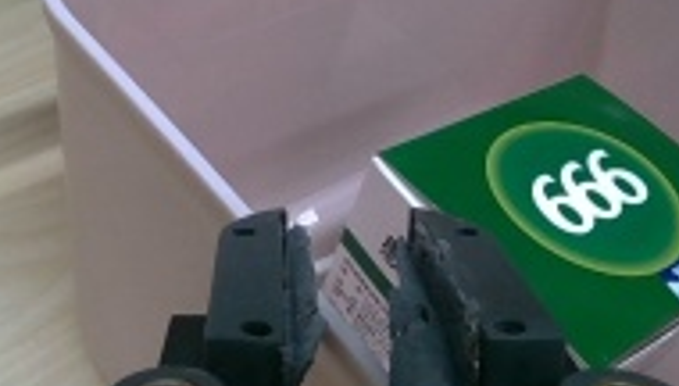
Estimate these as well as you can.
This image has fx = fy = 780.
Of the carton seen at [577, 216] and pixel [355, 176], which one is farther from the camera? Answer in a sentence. Comparing how far pixel [355, 176] and the carton seen at [577, 216] are from the camera, the farther is pixel [355, 176].
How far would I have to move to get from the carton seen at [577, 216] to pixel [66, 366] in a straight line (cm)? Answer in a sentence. The carton seen at [577, 216] and pixel [66, 366] sit about 15.0 centimeters from each other.
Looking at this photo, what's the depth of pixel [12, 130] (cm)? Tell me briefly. Pixel [12, 130] has a depth from the camera of 28.1 centimeters.
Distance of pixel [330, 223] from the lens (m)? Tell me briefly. Along the camera's viewing axis, pixel [330, 223] is 0.277 meters out.
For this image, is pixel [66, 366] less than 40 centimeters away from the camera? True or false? True
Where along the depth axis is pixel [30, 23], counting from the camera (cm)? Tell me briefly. Pixel [30, 23] has a depth from the camera of 32.2 centimeters.
